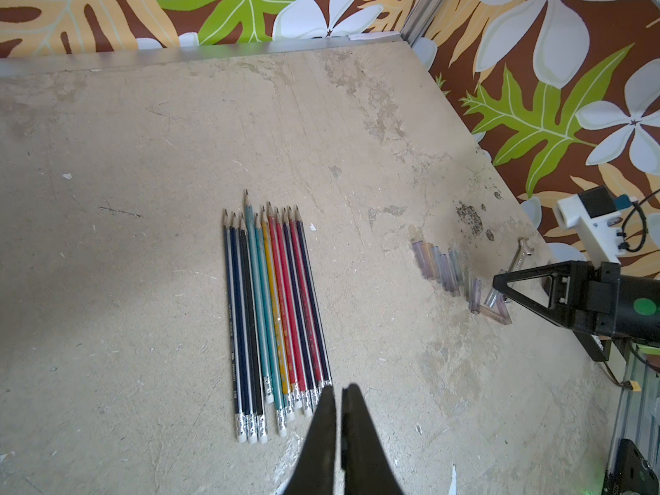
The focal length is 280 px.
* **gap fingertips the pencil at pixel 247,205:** 8.9 inches
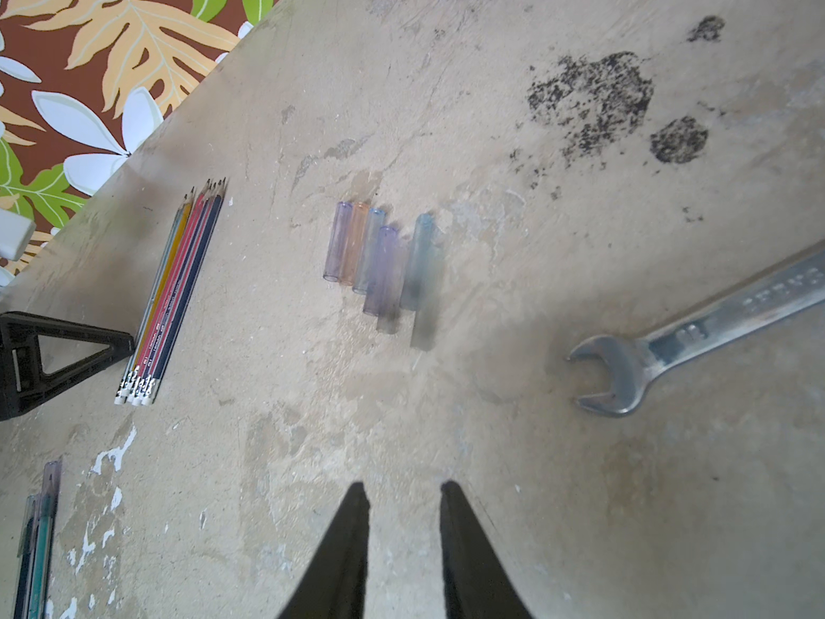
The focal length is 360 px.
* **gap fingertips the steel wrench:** 5.1 inches
